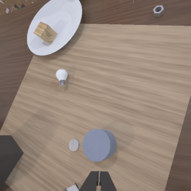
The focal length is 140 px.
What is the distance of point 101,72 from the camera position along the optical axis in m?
0.27

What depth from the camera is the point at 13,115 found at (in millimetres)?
354

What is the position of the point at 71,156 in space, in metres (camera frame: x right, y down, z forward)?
(-0.042, 0.110, 0.254)

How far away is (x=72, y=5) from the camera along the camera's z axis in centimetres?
34.4

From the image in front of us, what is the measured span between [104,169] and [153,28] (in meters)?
0.26

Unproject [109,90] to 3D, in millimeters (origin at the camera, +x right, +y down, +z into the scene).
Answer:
(27, -9, 253)

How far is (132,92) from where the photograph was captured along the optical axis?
0.23 m

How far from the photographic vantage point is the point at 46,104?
315 millimetres

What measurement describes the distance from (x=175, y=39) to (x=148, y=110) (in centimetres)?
12.7

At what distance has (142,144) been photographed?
205 mm

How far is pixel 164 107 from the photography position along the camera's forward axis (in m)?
0.20

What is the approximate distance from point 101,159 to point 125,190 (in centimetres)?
5.9

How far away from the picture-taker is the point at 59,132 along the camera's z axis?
0.28 m

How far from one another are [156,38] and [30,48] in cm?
30.3
